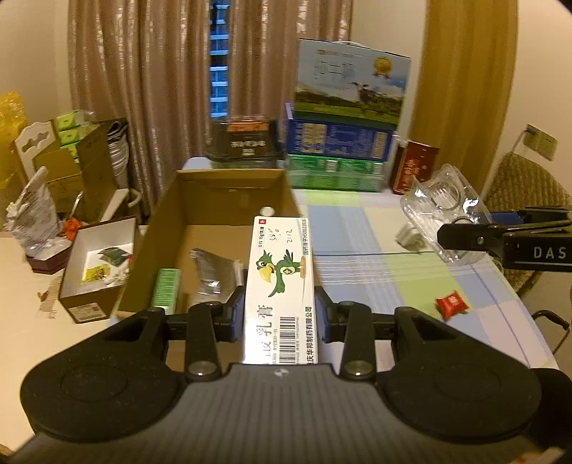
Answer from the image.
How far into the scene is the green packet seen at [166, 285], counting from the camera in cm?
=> Approximately 34 cm.
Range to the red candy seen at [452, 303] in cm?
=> Around 38 cm.
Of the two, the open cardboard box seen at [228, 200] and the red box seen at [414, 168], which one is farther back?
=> Looks like the red box.
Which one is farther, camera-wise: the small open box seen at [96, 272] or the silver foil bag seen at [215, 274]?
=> I'd go with the small open box.
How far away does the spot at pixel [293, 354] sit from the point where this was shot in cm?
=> Close to 11 cm.
